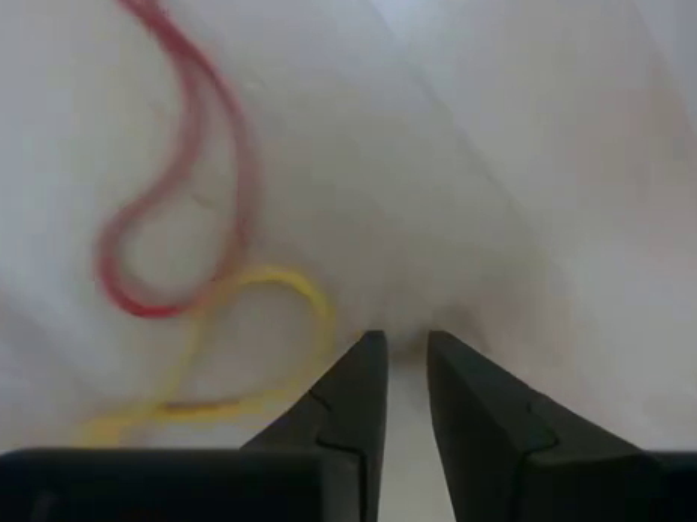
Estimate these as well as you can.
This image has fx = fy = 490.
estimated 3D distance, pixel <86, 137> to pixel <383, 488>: 10cm.
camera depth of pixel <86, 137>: 10cm.
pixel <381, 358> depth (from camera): 9cm.
